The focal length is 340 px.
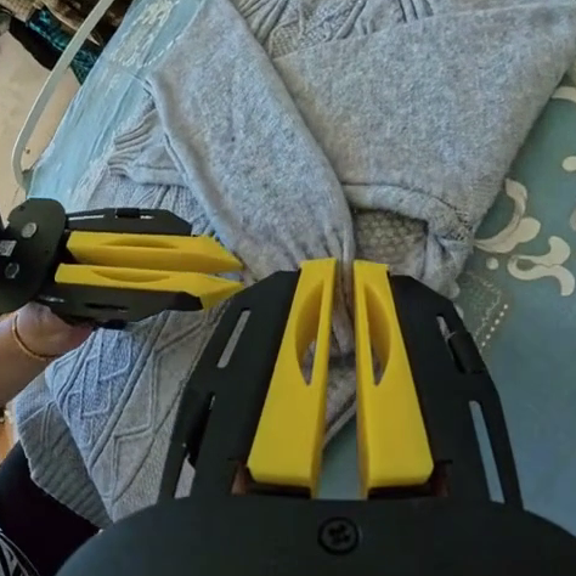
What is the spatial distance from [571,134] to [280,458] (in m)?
0.229

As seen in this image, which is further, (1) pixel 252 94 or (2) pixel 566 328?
(1) pixel 252 94

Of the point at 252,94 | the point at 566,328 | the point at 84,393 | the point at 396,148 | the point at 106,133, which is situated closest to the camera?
the point at 566,328

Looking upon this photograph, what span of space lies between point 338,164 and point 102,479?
1.335ft

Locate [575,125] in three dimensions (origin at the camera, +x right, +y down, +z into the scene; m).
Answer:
(0.173, -0.100, 0.145)

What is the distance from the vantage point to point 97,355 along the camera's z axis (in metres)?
0.377

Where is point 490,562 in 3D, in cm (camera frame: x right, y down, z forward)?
(3.0, 4.4, 3.7)

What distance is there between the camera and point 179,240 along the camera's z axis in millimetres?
217

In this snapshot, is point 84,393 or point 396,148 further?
point 84,393

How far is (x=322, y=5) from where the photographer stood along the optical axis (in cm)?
26.9

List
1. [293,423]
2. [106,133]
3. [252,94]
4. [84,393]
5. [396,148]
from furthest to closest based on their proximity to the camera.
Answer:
[106,133]
[84,393]
[252,94]
[396,148]
[293,423]

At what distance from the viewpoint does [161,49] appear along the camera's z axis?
0.502m

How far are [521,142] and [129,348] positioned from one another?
0.383 meters

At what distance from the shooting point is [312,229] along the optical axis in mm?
215

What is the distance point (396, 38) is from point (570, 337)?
237 millimetres

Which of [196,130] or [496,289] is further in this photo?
[196,130]

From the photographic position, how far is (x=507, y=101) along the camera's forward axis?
0.152m

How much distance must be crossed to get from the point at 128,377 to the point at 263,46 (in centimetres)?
37.0

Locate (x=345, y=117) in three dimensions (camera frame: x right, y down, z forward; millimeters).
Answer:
(38, -122, 222)

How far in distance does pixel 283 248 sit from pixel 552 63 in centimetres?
21.5

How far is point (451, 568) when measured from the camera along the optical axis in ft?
0.125

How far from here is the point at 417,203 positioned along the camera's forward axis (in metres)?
0.169

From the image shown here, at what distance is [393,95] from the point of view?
0.661ft
